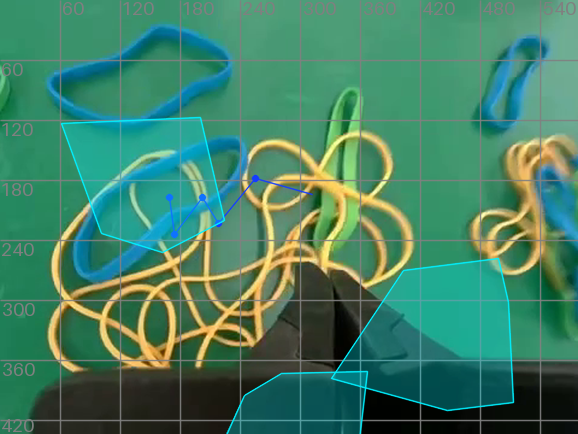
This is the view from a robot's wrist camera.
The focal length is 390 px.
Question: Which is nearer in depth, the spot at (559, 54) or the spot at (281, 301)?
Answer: The spot at (281, 301).

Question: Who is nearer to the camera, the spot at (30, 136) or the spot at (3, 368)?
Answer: The spot at (3, 368).

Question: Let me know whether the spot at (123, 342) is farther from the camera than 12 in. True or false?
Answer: False.

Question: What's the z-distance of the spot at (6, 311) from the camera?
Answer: 5.2 in.

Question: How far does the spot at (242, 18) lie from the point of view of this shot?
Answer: 7.4 in.

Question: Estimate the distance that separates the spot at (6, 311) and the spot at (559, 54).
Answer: 12.9 in.

